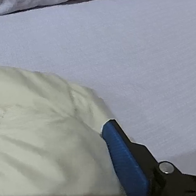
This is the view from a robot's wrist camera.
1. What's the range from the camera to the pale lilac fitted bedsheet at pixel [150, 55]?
0.216 m
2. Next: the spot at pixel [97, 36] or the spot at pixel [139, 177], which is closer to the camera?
the spot at pixel [139, 177]
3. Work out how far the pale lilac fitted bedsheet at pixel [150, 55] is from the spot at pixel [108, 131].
0.131 m
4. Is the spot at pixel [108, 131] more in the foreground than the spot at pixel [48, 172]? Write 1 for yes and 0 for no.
0
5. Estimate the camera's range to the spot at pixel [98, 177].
0.087 m
